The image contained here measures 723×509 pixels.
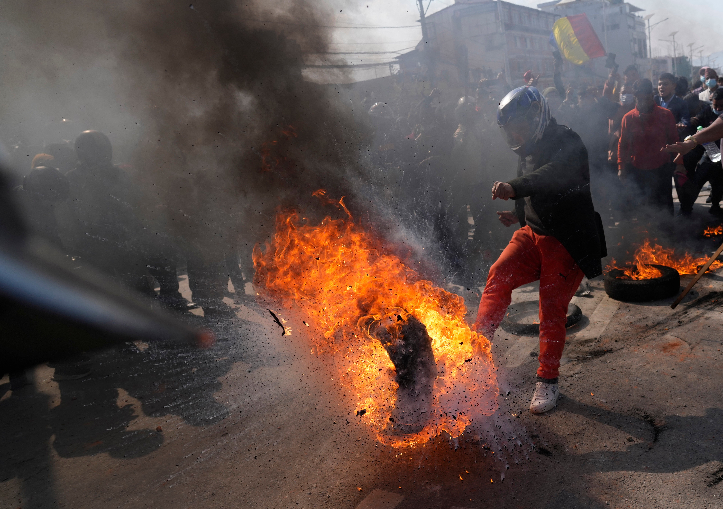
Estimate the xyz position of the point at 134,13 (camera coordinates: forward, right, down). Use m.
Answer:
(3.98, -2.06, -2.19)

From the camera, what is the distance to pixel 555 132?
3428 millimetres

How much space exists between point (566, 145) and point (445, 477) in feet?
8.30

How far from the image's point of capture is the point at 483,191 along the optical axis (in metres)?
7.79

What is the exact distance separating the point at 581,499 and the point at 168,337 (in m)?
5.54

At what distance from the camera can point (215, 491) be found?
2.91 metres

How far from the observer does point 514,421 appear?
321 cm

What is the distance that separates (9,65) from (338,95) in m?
3.25

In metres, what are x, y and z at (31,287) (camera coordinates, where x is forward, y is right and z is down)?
(5.41, -4.07, 0.41)

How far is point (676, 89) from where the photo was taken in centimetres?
950

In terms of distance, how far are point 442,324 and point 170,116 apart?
11.3 ft

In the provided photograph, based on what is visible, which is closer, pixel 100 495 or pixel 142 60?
pixel 100 495

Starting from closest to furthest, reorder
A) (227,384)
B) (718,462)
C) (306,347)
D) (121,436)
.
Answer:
(718,462) → (121,436) → (227,384) → (306,347)

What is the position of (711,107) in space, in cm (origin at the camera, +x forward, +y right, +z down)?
(792, 631, -265)

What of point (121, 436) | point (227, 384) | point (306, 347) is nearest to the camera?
point (121, 436)

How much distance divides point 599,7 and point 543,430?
2269 inches

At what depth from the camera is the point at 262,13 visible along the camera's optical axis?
4297 millimetres

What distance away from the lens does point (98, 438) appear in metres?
3.80

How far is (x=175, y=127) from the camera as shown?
4.58 metres

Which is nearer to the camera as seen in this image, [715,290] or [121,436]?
[121,436]

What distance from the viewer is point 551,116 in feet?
12.0

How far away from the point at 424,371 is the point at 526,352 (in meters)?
1.84

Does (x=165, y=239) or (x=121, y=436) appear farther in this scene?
(x=165, y=239)
